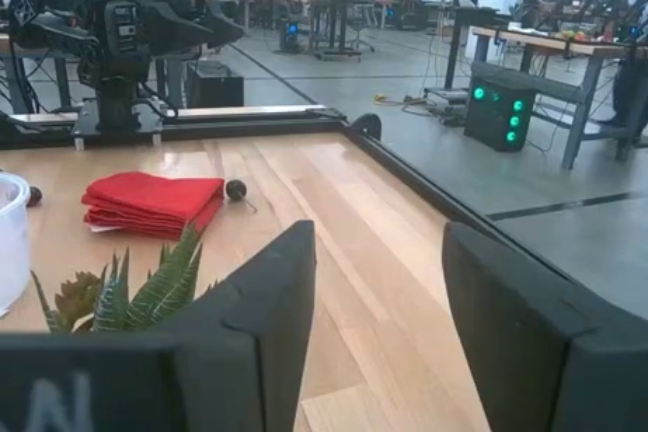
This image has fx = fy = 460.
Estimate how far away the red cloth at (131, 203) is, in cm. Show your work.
Physical size ≈ 13.7 cm
Edge pixels: (81, 200), (216, 210)
Size in pixels = √((216 - 81)² + (210 - 200)²) = 135 px
Distance from the camera = focal length × physical size / size in pixels = 460 × 13.7 / 135 = 46.7 cm
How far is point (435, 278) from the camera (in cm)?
44.1
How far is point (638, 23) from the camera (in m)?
3.352
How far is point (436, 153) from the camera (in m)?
3.439
